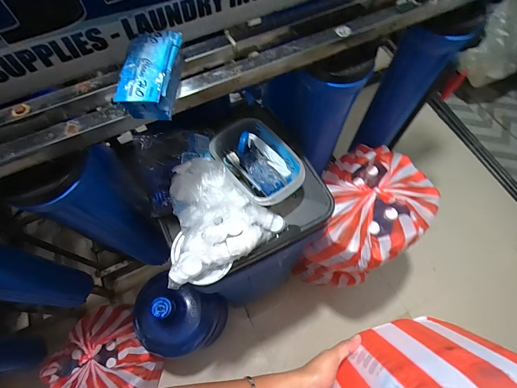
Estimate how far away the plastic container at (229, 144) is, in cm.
56.1
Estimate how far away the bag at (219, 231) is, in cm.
52.3
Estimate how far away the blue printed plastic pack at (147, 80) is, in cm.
36.6
